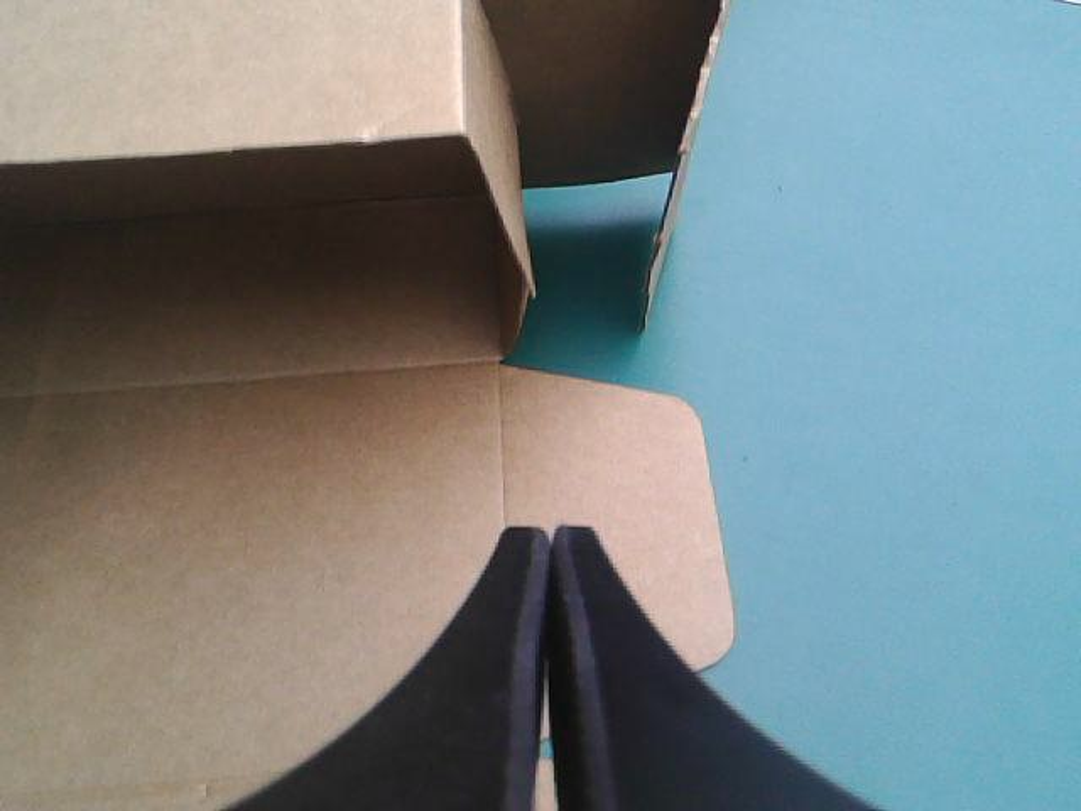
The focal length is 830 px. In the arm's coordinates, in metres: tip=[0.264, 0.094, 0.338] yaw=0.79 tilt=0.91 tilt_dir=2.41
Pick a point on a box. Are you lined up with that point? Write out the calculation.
Box: pixel (272, 440)
Spot straight below the gripper: (572, 769)
Gap right in the image ~ -0.142 m
Gap up in the image ~ 0.139 m
Image right, in the arm's axes = (cos(yaw), sin(yaw)) = (cos(0.79), sin(0.79)) = (0.704, 0.710)
Image up, in the arm's axes = (-sin(yaw), cos(yaw)) = (-0.710, 0.704)
Move = gap right * image right + gap up * image up = -0.142 * (0.704, 0.710) + 0.139 * (-0.710, 0.704) = (-0.199, -0.003) m
Goal = tip + move = (0.264, 0.094) + (-0.199, -0.003) = (0.065, 0.091) m
Distance to move = sqrt((-0.199)**2 + (-0.003)**2) = 0.199 m
Lined up (within 0.02 m)? 0.199 >= 0.02, so no
